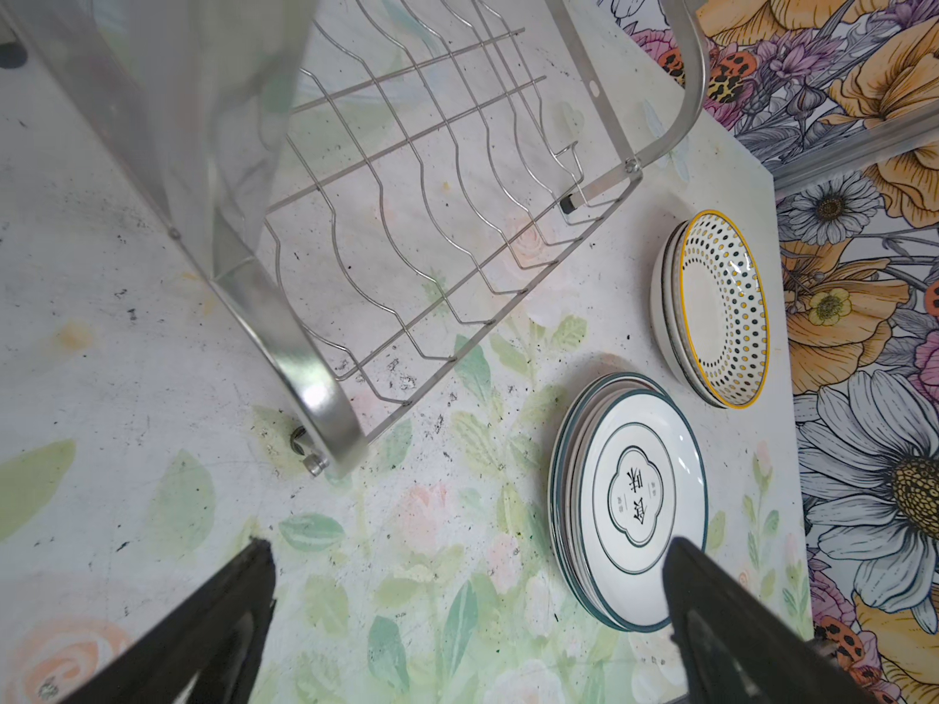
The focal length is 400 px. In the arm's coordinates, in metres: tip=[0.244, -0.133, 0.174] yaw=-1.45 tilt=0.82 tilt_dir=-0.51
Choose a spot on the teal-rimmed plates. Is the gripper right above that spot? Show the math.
Teal-rimmed plates: pixel (637, 506)
Spot straight below the gripper: (325, 473)
Error right in the image: about 0.264 m
Error up in the image: about -0.045 m
Image right, in the arm's axes = (cos(yaw), sin(yaw)) = (cos(-1.45), sin(-1.45)) = (0.121, -0.993)
Image up, in the arm's axes = (-sin(yaw), cos(yaw)) = (0.993, 0.121)
Move = error right * image right + error up * image up = 0.264 * (0.121, -0.993) + (-0.045) * (0.993, 0.121) = (-0.013, -0.268) m
Goal = tip + move = (0.244, -0.133) + (-0.013, -0.268) = (0.231, -0.401) m
Length of the move = sqrt((-0.013)^2 + (-0.268)^2) = 0.268 m
Lined up (within 0.02 m)? 0.268 >= 0.02, so no
